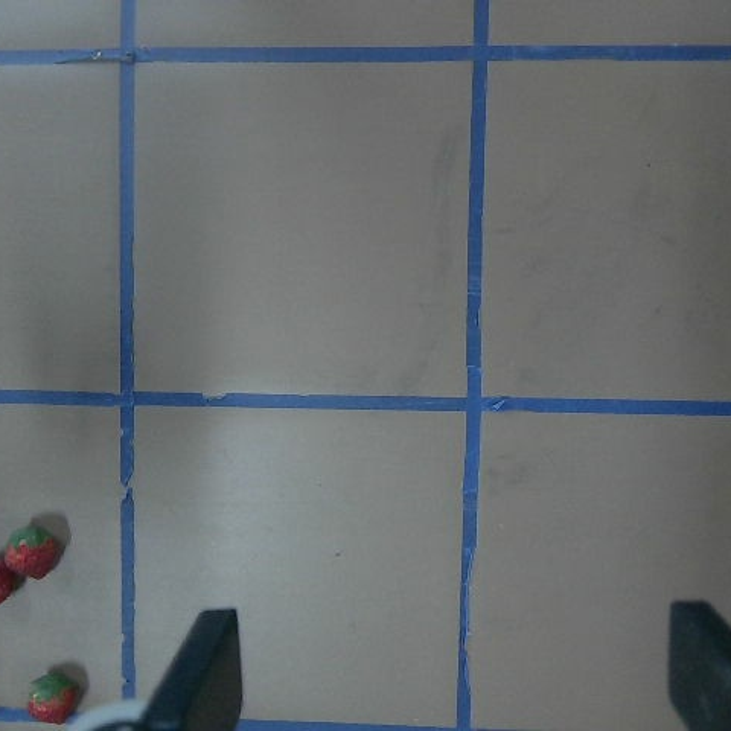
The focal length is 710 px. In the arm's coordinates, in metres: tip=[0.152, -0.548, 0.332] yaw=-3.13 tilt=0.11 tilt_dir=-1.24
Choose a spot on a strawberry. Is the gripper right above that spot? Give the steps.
Strawberry: pixel (34, 552)
Where the gripper would land: (437, 451)
Gap right in the picture ≈ -0.275 m
Gap up in the picture ≈ -0.062 m
Picture right, in the arm's axes = (cos(yaw), sin(yaw)) = (cos(-3.13), sin(-3.13)) = (-1.000, -0.012)
Picture up, in the arm's axes = (-sin(yaw), cos(yaw)) = (0.012, -1.000)
Move = gap right × picture right + gap up × picture up = -0.275 × (-1.000, -0.012) + (-0.062) × (0.012, -1.000) = (0.274, 0.065) m
New position = tip + move = (0.152, -0.548) + (0.274, 0.065) = (0.426, -0.483) m
Length of the move = √(0.274² + 0.065²) = 0.282 m
Lined up (within 0.02 m)? 0.282 ≥ 0.02, so no
